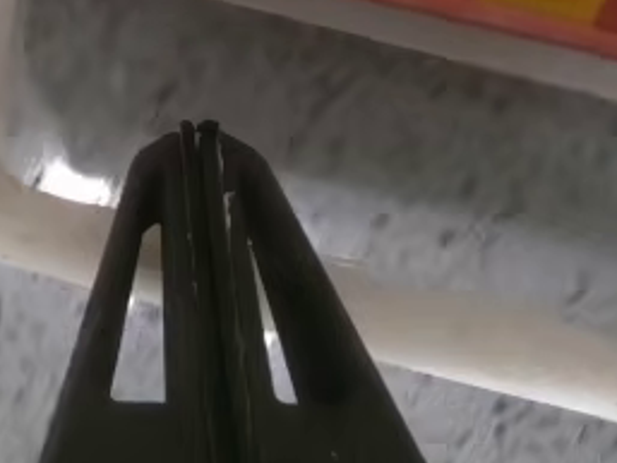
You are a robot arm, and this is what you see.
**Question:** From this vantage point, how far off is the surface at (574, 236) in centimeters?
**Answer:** 16.8

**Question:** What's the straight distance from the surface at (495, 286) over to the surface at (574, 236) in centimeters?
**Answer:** 1.8

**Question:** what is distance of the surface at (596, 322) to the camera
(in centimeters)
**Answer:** 17.6

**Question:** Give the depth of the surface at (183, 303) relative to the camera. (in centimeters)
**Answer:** 9.1

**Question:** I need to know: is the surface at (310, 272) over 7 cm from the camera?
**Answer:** Yes

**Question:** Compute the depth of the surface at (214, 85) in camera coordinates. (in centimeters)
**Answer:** 14.9

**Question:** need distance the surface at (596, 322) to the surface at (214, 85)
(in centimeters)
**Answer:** 9.2

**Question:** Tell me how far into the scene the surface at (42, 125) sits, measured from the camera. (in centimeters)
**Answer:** 14.8

